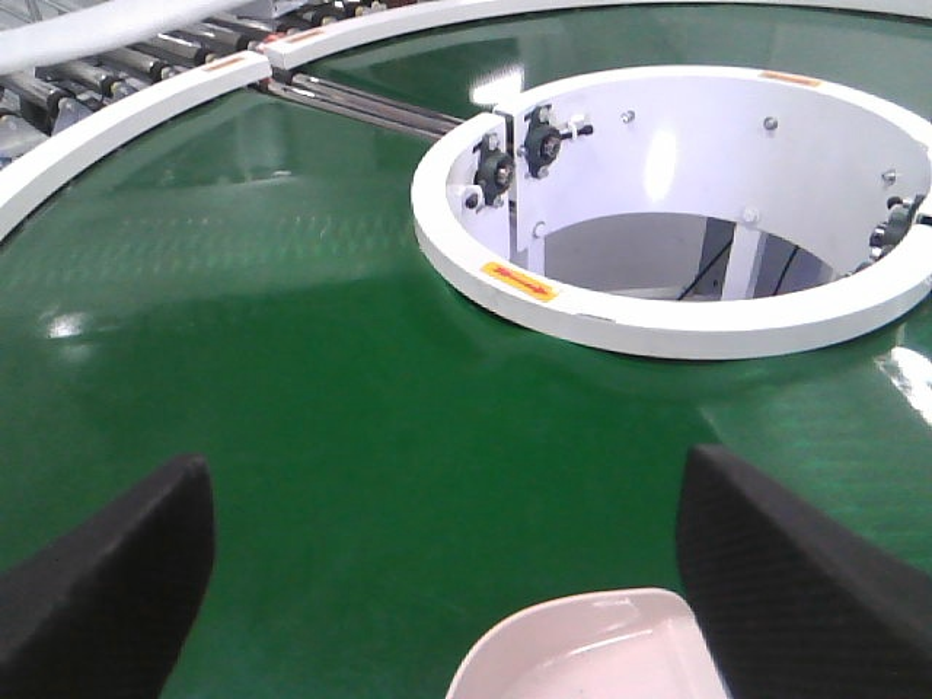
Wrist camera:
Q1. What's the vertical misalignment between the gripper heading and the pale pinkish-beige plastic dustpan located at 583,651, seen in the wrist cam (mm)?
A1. down 260 millimeters

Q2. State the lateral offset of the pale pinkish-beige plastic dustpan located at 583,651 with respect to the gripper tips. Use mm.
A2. right 84 millimeters

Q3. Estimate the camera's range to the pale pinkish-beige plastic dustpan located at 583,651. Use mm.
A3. approximately 420 millimeters

